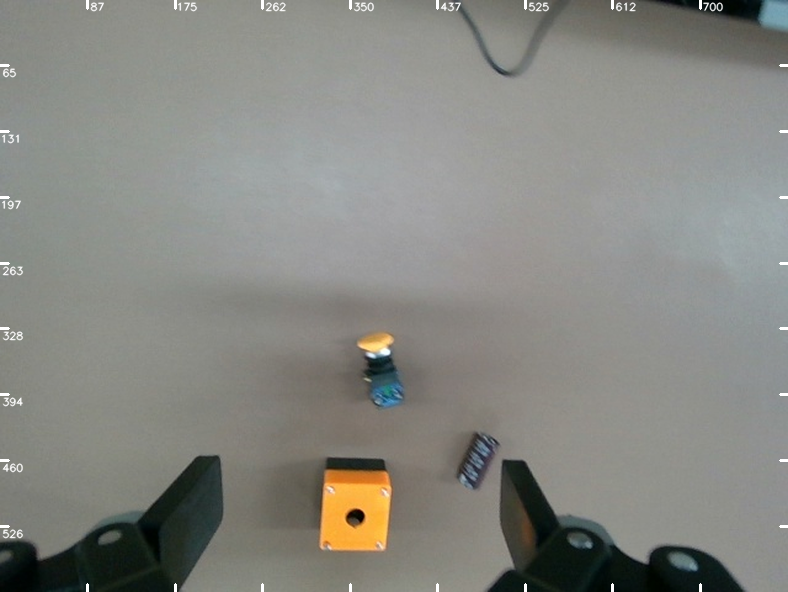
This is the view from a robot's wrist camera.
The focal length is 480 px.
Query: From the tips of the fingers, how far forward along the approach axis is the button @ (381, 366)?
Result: 36.6 centimetres.
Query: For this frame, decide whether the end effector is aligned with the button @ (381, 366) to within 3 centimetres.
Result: Nope
